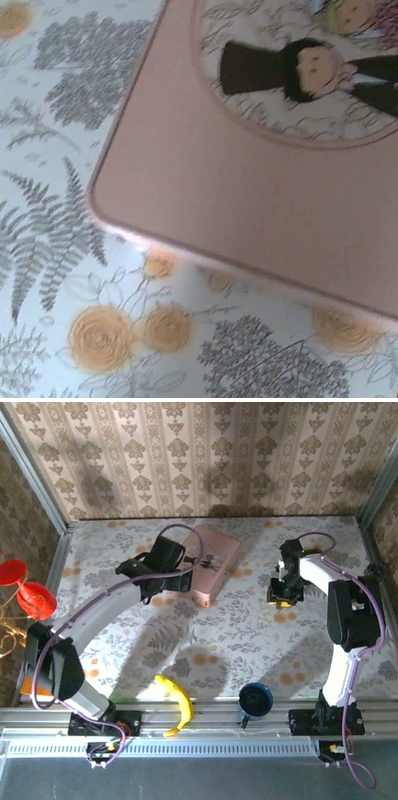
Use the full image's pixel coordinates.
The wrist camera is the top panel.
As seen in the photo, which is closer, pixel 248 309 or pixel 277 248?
pixel 277 248

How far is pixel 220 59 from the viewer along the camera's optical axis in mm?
211

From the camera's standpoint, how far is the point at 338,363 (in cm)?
25.3

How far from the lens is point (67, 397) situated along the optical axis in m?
0.252

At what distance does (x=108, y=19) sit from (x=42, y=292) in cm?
19.7

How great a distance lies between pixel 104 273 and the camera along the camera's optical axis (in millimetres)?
272

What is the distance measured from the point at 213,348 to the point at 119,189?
0.120 metres

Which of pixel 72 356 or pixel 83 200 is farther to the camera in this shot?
pixel 83 200

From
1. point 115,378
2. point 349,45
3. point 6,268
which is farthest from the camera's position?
point 6,268

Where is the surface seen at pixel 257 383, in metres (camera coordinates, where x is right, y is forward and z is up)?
(0.034, 0.251, -0.107)

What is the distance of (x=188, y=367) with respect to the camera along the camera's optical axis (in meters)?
0.255

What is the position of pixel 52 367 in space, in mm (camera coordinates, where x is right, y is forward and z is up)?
(-90, 257, -103)

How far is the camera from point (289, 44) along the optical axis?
0.212 meters

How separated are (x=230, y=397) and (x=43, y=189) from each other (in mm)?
176

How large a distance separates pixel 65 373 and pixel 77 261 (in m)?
0.069

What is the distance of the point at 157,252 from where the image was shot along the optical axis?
27.4 centimetres

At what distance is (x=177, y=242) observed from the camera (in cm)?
18.9
